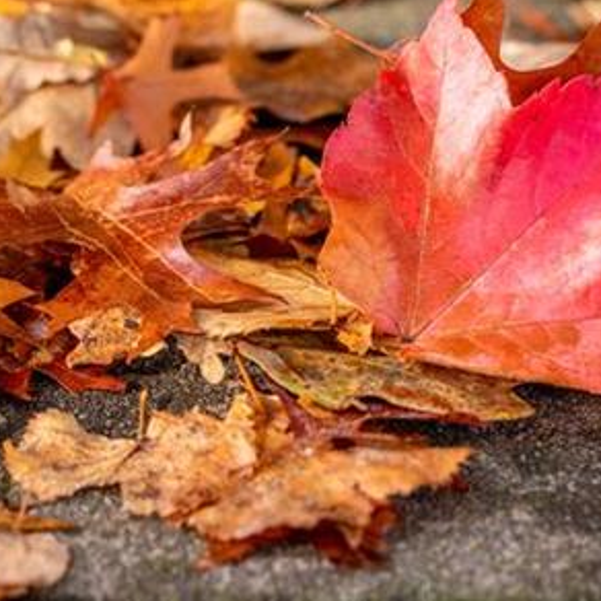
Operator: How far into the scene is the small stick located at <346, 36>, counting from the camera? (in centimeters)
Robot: 53.7cm.
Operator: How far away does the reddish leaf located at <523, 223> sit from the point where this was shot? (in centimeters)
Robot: 51.8cm.
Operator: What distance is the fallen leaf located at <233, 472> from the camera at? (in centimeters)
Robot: 49.8cm.
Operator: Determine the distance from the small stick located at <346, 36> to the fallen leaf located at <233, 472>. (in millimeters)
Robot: 96mm.
